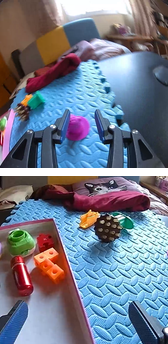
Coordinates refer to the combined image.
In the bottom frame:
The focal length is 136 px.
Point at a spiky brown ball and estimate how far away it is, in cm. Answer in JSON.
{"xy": [107, 227], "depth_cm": 28.5}
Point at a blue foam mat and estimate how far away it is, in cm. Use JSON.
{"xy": [123, 285], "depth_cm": 22.2}
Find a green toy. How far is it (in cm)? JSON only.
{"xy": [20, 243], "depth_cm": 22.4}
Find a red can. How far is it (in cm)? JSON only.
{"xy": [21, 275], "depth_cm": 19.1}
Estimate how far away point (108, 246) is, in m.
0.293
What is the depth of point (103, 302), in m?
0.196
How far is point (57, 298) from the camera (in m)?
0.194
